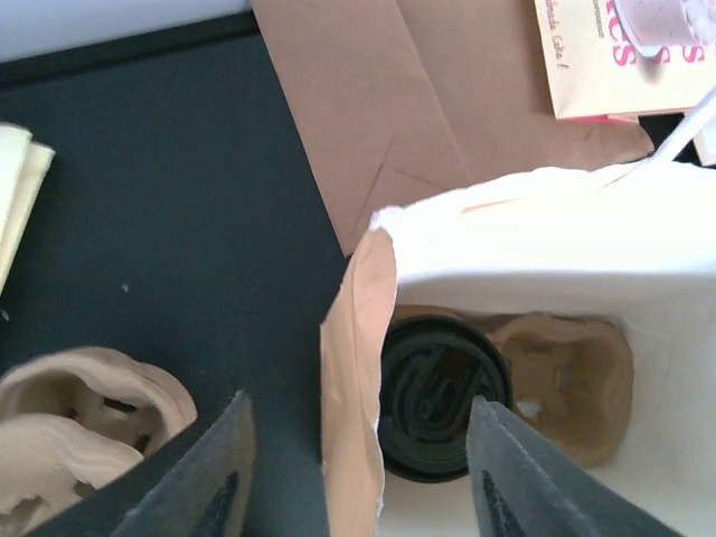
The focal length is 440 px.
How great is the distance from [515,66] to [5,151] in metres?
0.409

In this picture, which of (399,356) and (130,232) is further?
(130,232)

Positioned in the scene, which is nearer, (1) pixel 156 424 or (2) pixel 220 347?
(1) pixel 156 424

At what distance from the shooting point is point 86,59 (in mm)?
377

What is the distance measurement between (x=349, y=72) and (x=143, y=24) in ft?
0.632

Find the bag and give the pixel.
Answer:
[358, 337]

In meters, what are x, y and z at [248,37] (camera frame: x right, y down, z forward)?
(-0.098, -0.208, 0.386)

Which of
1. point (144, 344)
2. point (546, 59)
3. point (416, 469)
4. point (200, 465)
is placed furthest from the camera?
point (546, 59)

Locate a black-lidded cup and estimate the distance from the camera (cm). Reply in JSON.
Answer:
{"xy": [442, 396], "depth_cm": 22.6}

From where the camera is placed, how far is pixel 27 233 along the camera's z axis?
334 mm

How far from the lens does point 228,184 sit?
360 millimetres

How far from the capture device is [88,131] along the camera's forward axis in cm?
35.4

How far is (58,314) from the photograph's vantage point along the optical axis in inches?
12.87

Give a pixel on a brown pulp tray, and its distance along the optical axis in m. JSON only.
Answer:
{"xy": [565, 382], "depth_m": 0.343}

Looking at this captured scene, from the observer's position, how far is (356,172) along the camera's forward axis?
0.360 m

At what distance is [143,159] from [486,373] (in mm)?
309

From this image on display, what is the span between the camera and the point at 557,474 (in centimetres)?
6.0

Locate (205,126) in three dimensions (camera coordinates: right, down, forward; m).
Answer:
(-0.129, -0.121, 0.366)

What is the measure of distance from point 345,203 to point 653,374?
0.820 feet

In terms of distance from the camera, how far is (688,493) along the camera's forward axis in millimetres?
237
